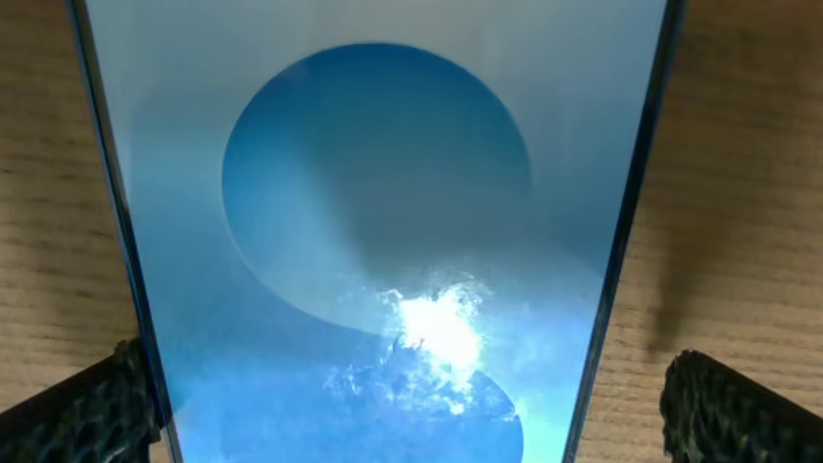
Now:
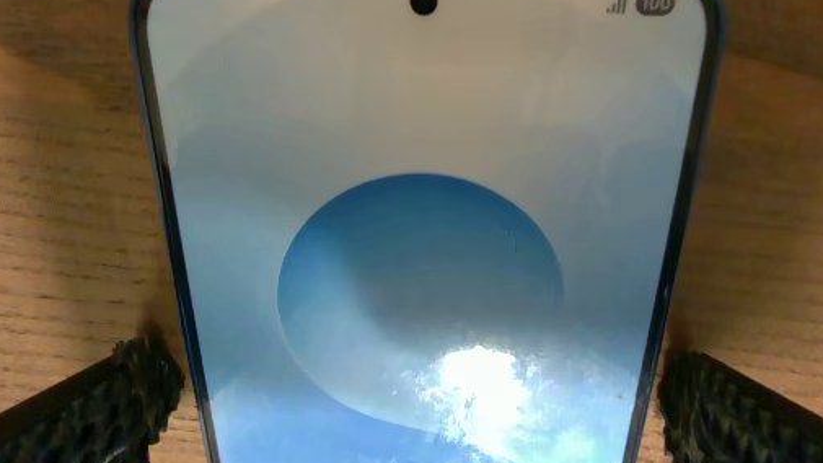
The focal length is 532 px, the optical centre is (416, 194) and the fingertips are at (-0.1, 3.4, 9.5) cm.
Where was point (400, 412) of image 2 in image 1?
[356, 315]
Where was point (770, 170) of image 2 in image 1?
[744, 60]
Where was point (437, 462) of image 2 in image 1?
[395, 369]
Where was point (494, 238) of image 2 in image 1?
[461, 123]
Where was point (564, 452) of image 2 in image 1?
[527, 355]
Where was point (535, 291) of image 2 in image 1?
[505, 185]
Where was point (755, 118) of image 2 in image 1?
[732, 1]
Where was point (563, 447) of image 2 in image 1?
[525, 350]
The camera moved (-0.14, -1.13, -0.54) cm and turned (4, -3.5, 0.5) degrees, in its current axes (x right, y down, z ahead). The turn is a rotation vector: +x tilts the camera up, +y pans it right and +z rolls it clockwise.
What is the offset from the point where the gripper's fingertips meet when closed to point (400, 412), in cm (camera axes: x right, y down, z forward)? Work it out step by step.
Same point in image 1: (356, 315)
Lens distortion: small
With the camera's turn undone = (356, 315) rotated by (-4, 3.5, -0.5) degrees = (389, 354)
Shift in y = 354 - 412 = -58 px
Pixels from centre = 354 - 194 = 160 px
Depth = (focal length * move down - pixels from centre * move ahead) / shift = (532 * (-1.13) - 160 * (-0.54)) / (-58) = (-601.16 - (-86.4)) / (-58) = -514.76 / (-58) = 8.9 cm
Right of the camera = (x - centre x) * depth / focal length = (400 - 416) * 8.9 / 532 = -0.3 cm
Down from the camera = (y - centre y) * depth / focal length = (412 - 194) * 8.9 / 532 = 3.6 cm
Offset = (right, down, depth) - fingertips = (-0.3, 3.6, 8.9) - (-0.1, 3.4, 9.5) = (-0.2, 0.2, -0.6) cm
Between the fingers? yes
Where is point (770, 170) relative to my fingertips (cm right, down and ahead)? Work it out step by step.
Same point in image 1: (744, 60)
Lens distortion: small
With the camera's turn undone = (744, 60) rotated by (-4, 3.5, -0.5) degrees = (784, 91)
Shift in y = 91 - 170 = -79 px
Pixels from centre = 91 - 194 = -103 px
Depth = (focal length * move down - pixels from centre * move ahead) / shift = (532 * (-1.13) - (-103) * (-0.54)) / (-79) = (-601.16 - 55.62) / (-79) = -656.78 / (-79) = 8.3 cm
Right of the camera = (x - centre x) * depth / focal length = (770 - 416) * 8.3 / 532 = 5.5 cm
Down from the camera = (y - centre y) * depth / focal length = (170 - 194) * 8.3 / 532 = -0.4 cm
Offset = (right, down, depth) - fingertips = (5.5, -0.4, 8.3) - (-0.1, 3.4, 9.5) = (5.6, -3.8, -1.2) cm
Between the fingers? no
